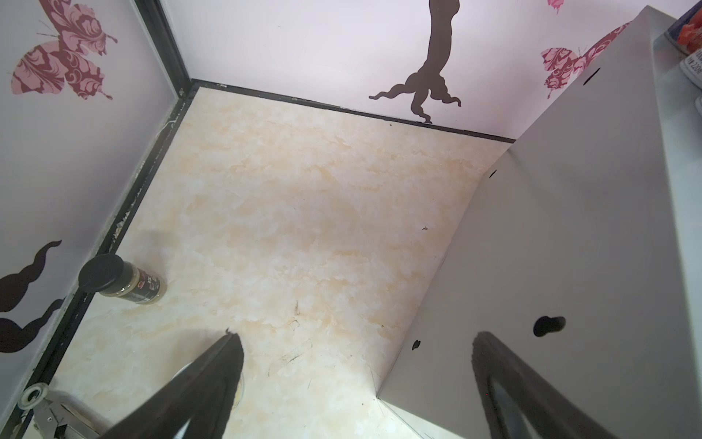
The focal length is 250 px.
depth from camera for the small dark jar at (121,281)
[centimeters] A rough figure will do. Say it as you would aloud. Twenty-nine centimetres.
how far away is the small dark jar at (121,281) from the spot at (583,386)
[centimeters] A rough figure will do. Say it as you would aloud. Forty-two centimetres.
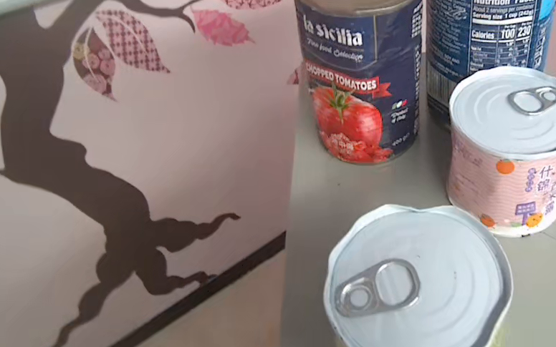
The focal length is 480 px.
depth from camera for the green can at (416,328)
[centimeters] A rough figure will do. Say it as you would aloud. Seventeen centimetres.
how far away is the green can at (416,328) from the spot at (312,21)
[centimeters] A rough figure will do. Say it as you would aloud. Sixteen centimetres.
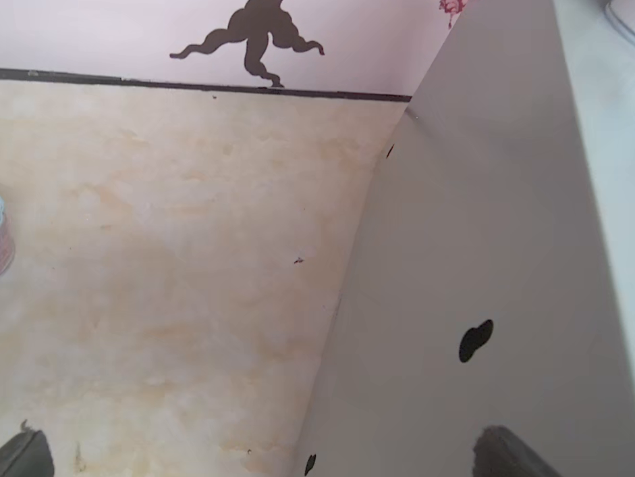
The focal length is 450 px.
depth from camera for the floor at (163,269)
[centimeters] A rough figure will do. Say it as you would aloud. Forty-eight centimetres.
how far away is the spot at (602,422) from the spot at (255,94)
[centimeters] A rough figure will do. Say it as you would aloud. Sixty-nine centimetres.
